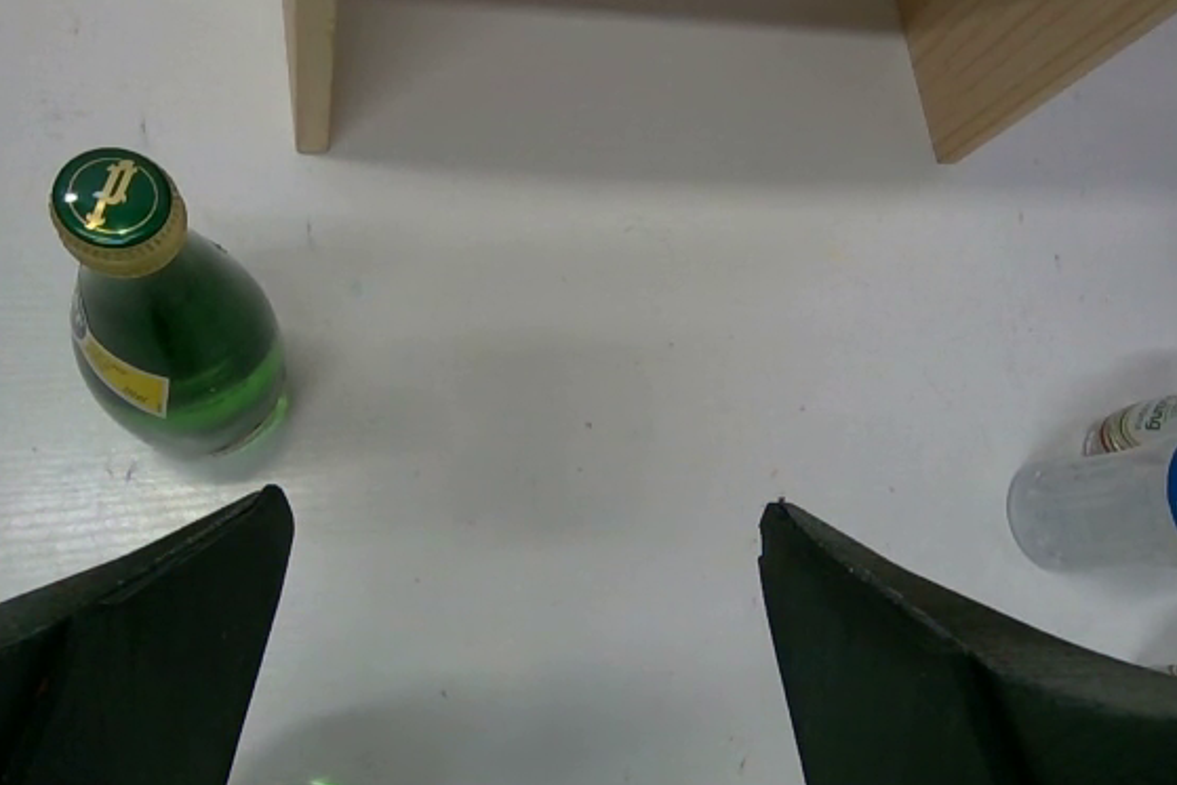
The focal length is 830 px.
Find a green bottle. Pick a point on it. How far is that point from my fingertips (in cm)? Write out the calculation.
Where the fingertips would meet: at (521, 516), depth ≈ 14.9 cm
Green bottle: at (175, 337), depth ≈ 23.8 cm
Forward = object depth − fingertip depth = 23.8 − 14.9 = 8.9 cm
Right of the fingertips ≈ -10.4 cm
Down from the fingertips ≈ -4.1 cm
Total distance = √(forward² + right² + down²) = √(8.9² + (-10.4)² + (-4.1)²) = 14.3 cm
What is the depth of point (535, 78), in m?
0.44
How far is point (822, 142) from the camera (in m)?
0.49
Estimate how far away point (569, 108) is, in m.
0.45
